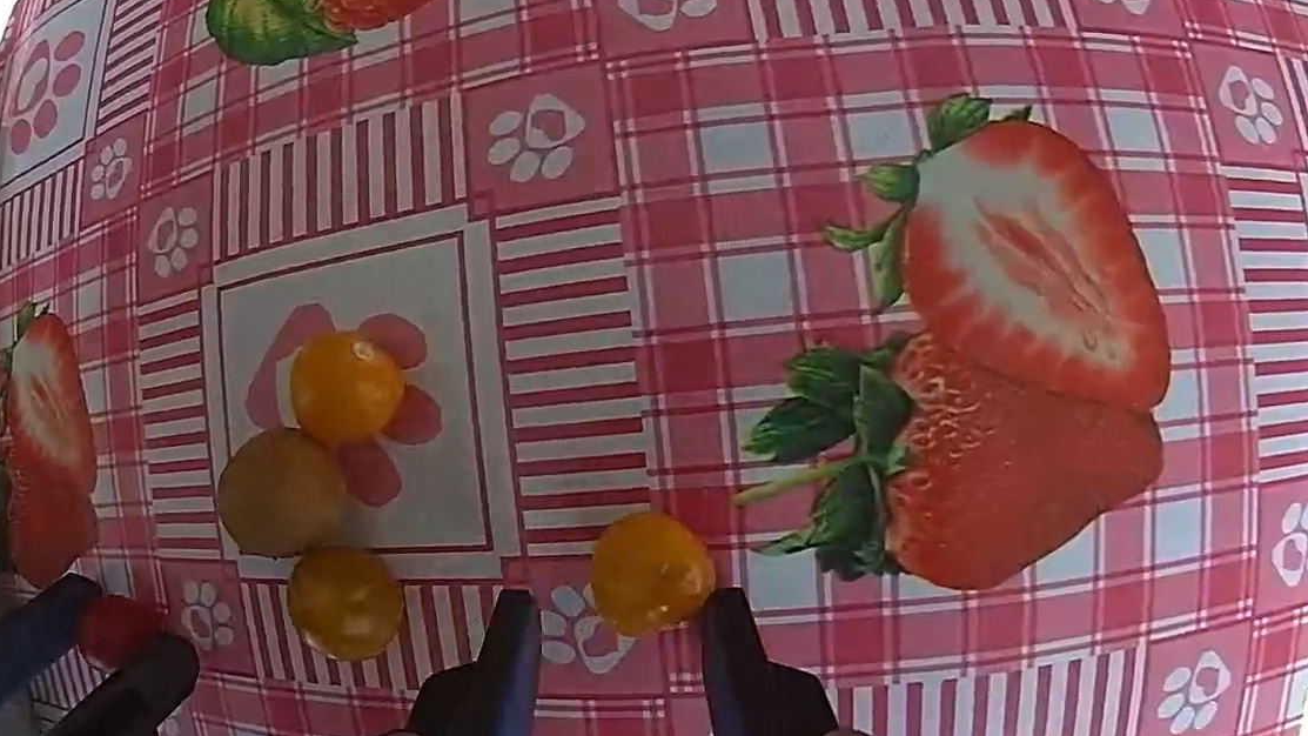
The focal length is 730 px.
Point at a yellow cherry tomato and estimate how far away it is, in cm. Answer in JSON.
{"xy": [655, 575], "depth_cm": 11.6}
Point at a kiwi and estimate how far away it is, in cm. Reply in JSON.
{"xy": [282, 490], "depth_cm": 12.4}
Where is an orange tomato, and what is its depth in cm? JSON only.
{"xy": [341, 596], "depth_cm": 12.6}
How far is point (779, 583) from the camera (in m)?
0.125
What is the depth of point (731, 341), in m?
0.125
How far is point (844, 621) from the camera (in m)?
0.122
